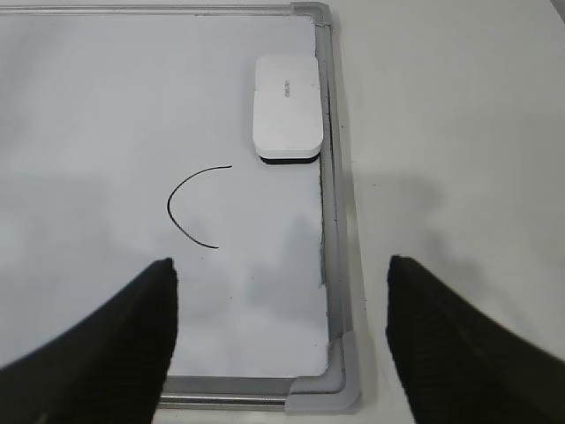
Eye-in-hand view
Relative to the camera, the spot at <91, 295> sits at a depth of 31.5 centimeters.
Checking the spot at <327, 195> against the spot at <391, 111>, the farther from the camera turns out to be the spot at <391, 111>.
In camera coordinates, the spot at <65, 246> has a depth of 34.0 centimeters.
The direct distance between the spot at <65, 246> and the spot at <350, 96> works out to 29.7 centimeters.
In this image, the depth of the spot at <350, 96> is roughly 44.8 centimeters.
The distance between the camera and the spot at <318, 241> comes out to 33.7 centimeters.
The range from the camera to the spot at <322, 22> is 51.7 centimeters.
